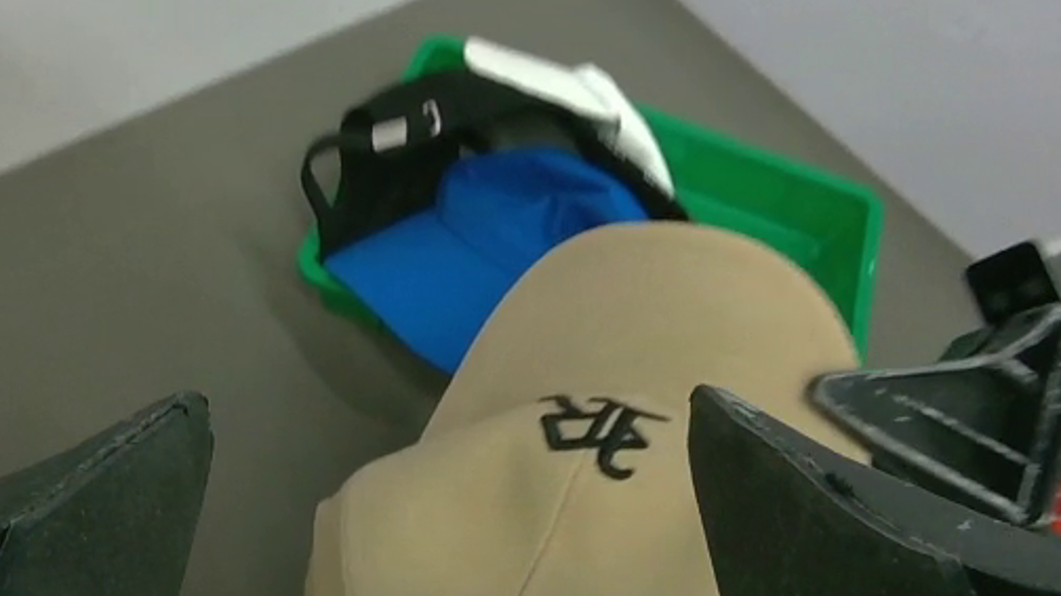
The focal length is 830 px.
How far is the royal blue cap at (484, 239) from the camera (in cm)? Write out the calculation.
Actual size: about 15.9 cm
Edge pixels: (382, 321), (585, 160)
Size in the image = sqrt((585 - 382)^2 + (321 - 160)^2) = 259 px
Depth = focal length * actual size / size in the image = 830 * 15.9 / 259 = 51.0 cm
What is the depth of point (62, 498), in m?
0.095
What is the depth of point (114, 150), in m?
0.638
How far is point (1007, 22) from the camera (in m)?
0.608
